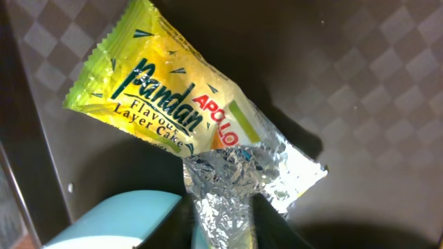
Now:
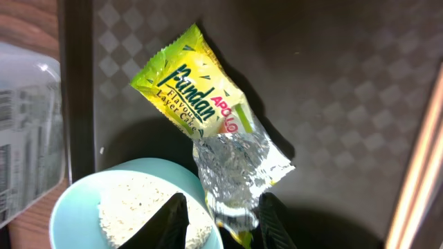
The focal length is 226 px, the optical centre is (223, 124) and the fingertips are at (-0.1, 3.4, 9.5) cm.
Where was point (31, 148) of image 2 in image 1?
out of view
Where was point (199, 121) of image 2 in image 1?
[184, 133]
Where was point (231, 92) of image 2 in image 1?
[219, 86]
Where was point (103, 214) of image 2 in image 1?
out of view
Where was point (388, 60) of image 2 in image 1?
out of view
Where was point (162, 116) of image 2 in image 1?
[132, 137]
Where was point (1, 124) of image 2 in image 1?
out of view
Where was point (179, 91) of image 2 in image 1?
[147, 99]
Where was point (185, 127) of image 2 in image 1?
[167, 144]
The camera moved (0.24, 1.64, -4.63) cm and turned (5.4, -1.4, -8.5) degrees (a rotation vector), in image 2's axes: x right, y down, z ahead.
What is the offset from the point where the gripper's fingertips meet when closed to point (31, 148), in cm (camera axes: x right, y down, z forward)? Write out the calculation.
Match in image 1: out of view, so can't triangulate
Depth ≈ 14.3 cm
Right of the camera ≈ -12.3 cm
Down from the camera ≈ 1.5 cm
From the fingertips = (right, down, depth) - fingertips = (-12.3, 1.5, 14.3) - (-0.1, 3.4, 9.5) = (-12.2, -1.9, 4.8) cm
If I closed now, would that point be between the fingertips? no
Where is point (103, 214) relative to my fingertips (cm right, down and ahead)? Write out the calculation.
Match in image 1: out of view, so can't triangulate
Depth ≈ 18.1 cm
Right of the camera = (x - centre x) · depth / focal length = (103 - 223) · 18.1 / 226 = -9.6 cm
Down from the camera = (y - centre y) · depth / focal length = (214 - 124) · 18.1 / 226 = 7.2 cm
From the fingertips = (right, down, depth) - fingertips = (-9.6, 7.2, 18.1) - (-0.1, 3.4, 9.5) = (-9.5, 3.8, 8.6) cm
If I closed now, would that point be between the fingertips? no
